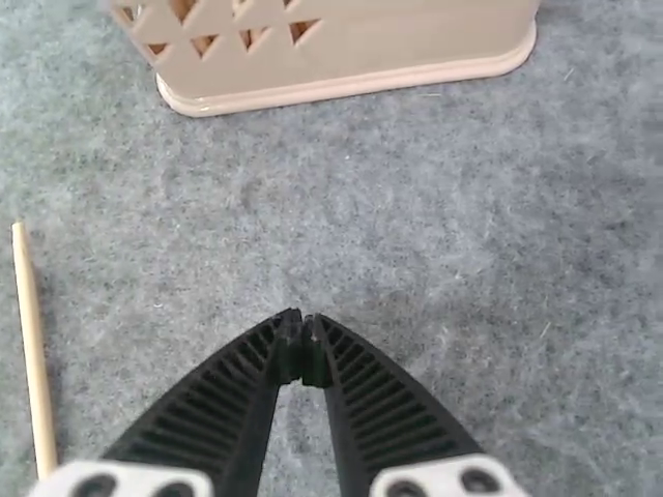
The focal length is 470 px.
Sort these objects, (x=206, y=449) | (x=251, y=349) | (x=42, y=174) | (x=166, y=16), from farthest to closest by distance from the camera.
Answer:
(x=42, y=174)
(x=166, y=16)
(x=251, y=349)
(x=206, y=449)

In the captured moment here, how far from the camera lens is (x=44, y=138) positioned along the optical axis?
0.187 metres

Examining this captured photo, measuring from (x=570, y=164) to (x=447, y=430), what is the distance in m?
0.120

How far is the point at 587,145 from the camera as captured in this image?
0.167 metres

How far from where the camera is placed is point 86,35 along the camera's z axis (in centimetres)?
19.9

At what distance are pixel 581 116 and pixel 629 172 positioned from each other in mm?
26

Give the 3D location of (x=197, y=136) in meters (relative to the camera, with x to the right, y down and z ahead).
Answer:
(-0.056, -0.044, 0.181)

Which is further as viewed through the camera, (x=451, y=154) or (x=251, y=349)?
(x=451, y=154)

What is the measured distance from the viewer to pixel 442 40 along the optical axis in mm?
161

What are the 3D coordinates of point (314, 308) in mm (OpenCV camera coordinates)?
(-9, 20, 159)

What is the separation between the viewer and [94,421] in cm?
15.5

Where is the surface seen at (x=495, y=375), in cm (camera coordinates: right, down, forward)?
(4.9, 4.0, 14.8)

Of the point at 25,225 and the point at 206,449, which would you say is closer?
the point at 206,449

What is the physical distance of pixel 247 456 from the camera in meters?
0.085

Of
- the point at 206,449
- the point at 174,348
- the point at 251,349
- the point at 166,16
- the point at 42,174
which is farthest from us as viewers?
the point at 42,174

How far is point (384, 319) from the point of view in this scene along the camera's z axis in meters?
0.156

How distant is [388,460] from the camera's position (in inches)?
3.07

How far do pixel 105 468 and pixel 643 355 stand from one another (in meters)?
0.150

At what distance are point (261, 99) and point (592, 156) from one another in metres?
0.122

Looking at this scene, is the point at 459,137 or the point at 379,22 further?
the point at 459,137

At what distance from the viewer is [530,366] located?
0.148 m

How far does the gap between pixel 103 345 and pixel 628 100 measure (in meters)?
0.206

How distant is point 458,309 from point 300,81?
0.328 feet
